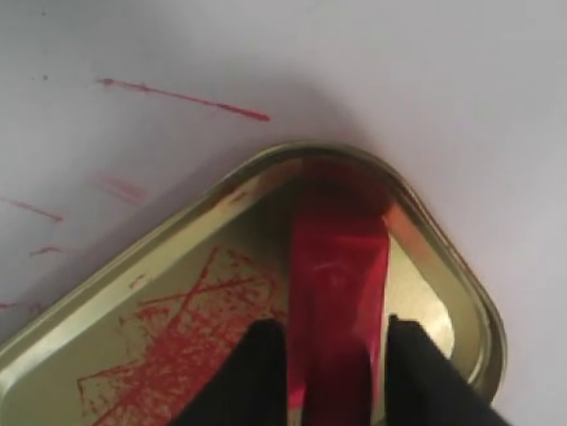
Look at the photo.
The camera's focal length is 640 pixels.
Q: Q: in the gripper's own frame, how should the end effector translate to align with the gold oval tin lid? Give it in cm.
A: left by 6.8 and down by 3.4
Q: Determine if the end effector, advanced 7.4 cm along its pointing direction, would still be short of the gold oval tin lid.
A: No
